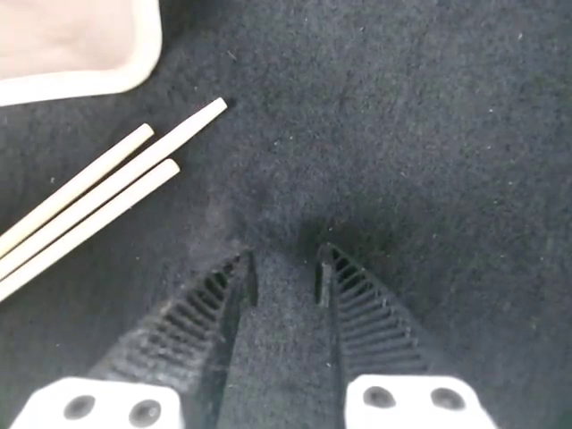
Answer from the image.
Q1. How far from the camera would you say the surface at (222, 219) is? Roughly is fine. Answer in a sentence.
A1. I'd say 145mm.

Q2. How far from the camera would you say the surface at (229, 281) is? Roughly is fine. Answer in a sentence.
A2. I'd say 108mm.

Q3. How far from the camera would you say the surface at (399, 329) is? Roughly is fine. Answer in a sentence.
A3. I'd say 97mm.

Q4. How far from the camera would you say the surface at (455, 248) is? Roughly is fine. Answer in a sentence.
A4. I'd say 135mm.

